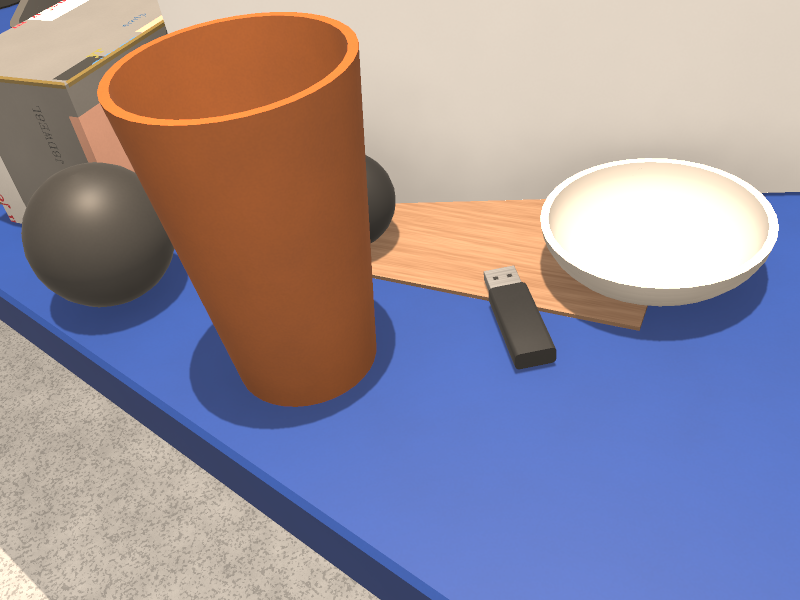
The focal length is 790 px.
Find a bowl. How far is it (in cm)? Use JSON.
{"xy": [658, 230], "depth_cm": 30.9}
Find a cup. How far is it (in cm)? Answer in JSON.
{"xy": [261, 189], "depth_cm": 20.4}
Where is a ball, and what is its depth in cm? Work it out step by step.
Pixel: (95, 236)
Edge pixels: (58, 172), (125, 302)
Size in pixels = √((125 - 58)² + (302 - 172)²) = 146 px
Real size ≈ 5.4 cm
Distance from the camera = focal length × real size / size in pixels = 790 × 5.4 / 146 = 29.2 cm
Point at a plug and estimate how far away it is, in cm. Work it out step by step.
Pixel: (519, 319)
Edge pixels: (498, 325), (537, 309)
Size in pixels = √((537 - 498)² + (325 - 309)²) = 42 px
Real size ≈ 1.5 cm
Distance from the camera = focal length × real size / size in pixels = 790 × 1.5 / 42 = 28.2 cm
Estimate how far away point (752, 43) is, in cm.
28.8
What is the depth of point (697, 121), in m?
0.310
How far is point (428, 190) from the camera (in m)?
0.347
